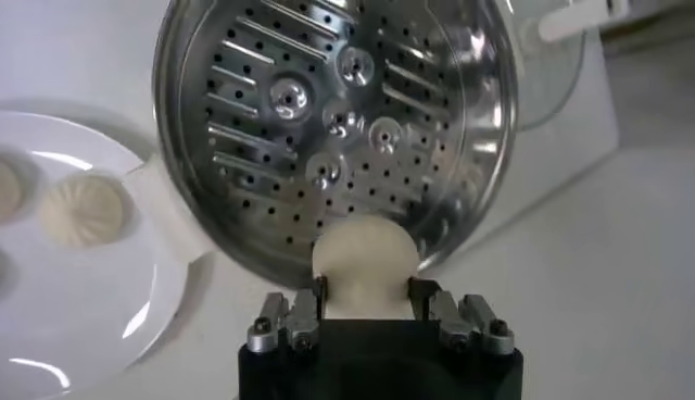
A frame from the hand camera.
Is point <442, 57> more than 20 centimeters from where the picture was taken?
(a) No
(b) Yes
b
